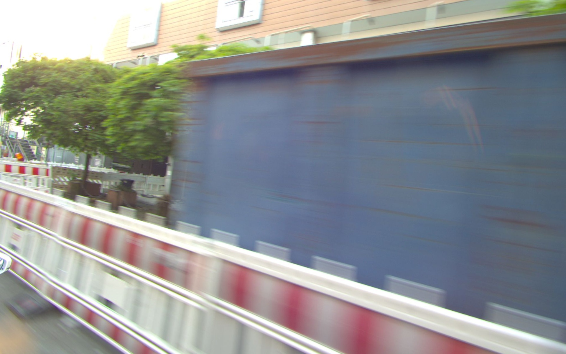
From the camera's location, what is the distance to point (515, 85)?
1.14m

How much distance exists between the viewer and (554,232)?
3.91 feet

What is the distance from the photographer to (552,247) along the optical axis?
119cm

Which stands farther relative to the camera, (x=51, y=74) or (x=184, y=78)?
(x=51, y=74)

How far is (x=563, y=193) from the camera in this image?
1178 millimetres

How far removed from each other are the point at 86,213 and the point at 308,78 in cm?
903

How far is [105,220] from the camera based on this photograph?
7.72 meters

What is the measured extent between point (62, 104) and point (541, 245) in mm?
11710

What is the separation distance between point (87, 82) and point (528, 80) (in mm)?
11898

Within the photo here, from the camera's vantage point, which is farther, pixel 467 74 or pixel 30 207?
pixel 30 207

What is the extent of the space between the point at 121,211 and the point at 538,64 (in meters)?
10.4

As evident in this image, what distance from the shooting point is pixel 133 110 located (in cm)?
627

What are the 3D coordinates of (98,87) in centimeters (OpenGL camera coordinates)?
(-621, 313, -969)

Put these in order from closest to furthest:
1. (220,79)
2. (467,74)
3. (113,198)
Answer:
1. (467,74)
2. (220,79)
3. (113,198)

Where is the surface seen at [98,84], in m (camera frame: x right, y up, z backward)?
(-6.45, 3.36, -10.10)

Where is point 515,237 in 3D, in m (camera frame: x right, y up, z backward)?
(1.00, -0.22, -1.25)

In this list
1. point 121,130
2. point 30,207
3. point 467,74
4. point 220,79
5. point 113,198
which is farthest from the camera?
point 113,198

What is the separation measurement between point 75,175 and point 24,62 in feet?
13.9

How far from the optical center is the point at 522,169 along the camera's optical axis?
1174 mm

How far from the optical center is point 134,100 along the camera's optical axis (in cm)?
595

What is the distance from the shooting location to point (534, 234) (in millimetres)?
1149

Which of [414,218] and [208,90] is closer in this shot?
[414,218]

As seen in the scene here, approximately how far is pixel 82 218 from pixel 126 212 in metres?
1.91
